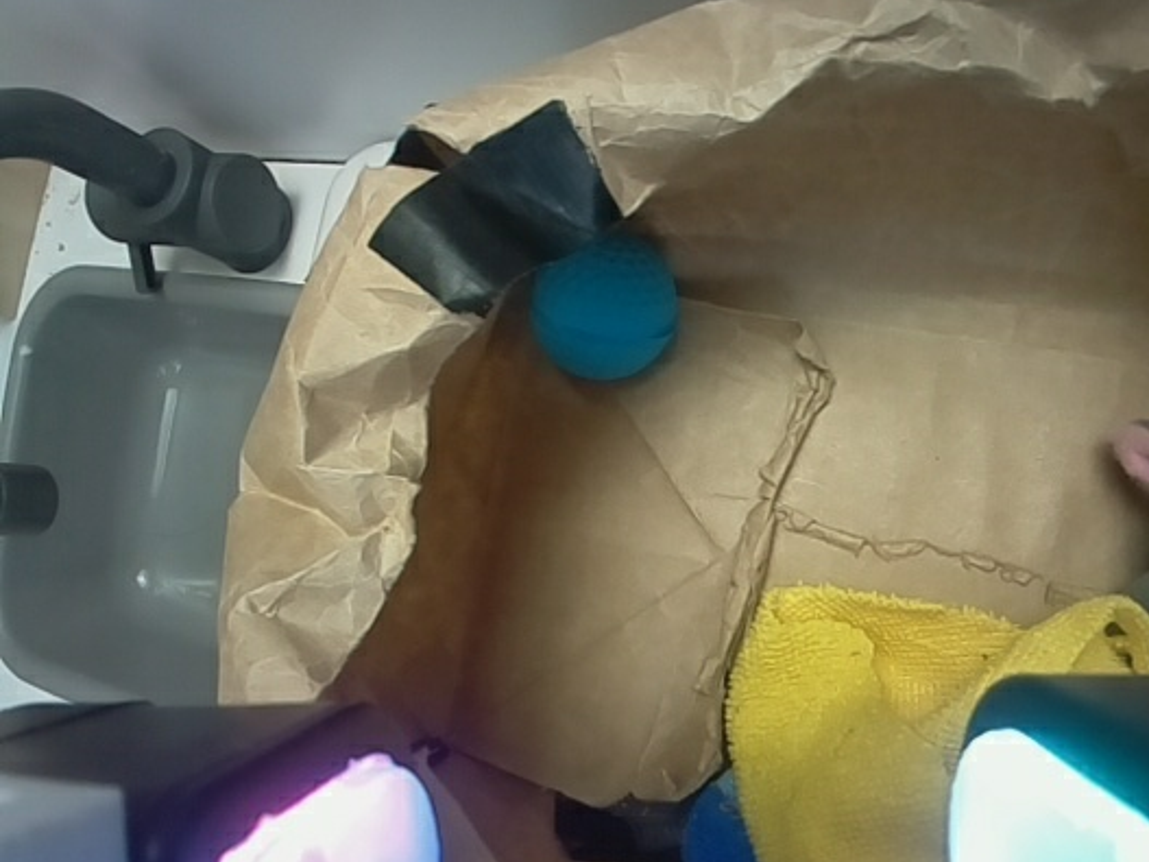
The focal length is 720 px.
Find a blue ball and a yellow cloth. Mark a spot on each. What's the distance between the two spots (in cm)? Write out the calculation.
Blue ball: pixel (607, 297), depth ≈ 18.6 cm
Yellow cloth: pixel (855, 690), depth ≈ 16.5 cm
Difference across the image ≈ 11.3 cm
Depth difference = 18.6 - 16.5 = 2.1 cm
Total distance = √(difference across the image² + depth difference²) = √(11.3² + 2.1²) = 11.5 cm
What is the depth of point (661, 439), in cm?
21.2
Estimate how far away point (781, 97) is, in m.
0.11
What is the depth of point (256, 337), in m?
0.30
